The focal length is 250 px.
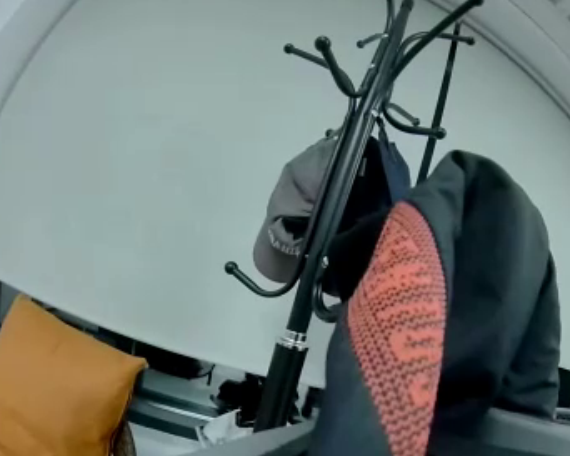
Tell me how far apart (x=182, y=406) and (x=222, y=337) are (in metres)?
0.48

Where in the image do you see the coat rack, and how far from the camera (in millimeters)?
[335,182], 371 millimeters

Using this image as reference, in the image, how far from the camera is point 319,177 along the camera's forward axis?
0.40 meters

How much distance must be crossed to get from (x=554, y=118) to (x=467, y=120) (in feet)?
2.63

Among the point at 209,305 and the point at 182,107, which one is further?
the point at 182,107

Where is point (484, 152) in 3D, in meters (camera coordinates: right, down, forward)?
(0.762, -0.356, 0.830)

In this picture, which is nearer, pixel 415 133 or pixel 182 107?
pixel 415 133

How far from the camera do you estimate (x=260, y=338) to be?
0.69 metres

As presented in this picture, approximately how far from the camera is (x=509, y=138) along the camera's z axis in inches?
33.86

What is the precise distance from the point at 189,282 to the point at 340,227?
20.69 inches

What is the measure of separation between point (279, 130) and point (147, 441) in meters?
1.11

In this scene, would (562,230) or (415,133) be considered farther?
(562,230)

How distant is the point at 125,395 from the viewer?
0.45 meters

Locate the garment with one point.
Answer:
(440, 327)

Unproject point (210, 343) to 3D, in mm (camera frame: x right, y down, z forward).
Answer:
(-227, 321, 683)

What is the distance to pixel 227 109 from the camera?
813 mm

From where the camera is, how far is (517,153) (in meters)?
0.85

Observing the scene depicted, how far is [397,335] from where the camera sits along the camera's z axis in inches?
2.22

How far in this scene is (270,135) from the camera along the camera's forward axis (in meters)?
0.80
